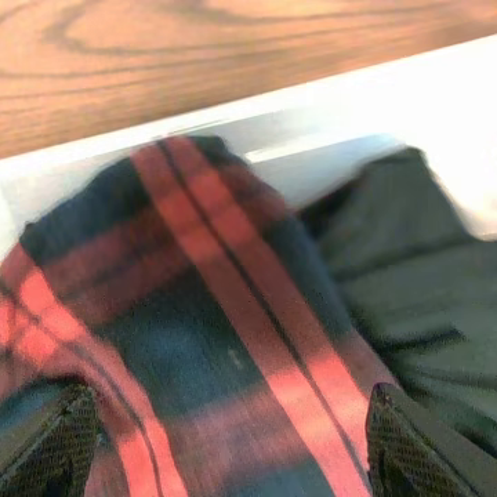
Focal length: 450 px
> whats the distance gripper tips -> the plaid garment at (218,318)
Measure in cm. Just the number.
8
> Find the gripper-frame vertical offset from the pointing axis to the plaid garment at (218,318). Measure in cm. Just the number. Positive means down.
3
